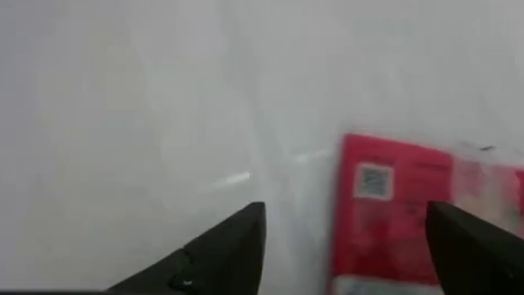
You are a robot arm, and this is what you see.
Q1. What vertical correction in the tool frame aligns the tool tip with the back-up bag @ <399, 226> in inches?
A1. down by 0.4

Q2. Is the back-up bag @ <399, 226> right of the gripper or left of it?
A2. right

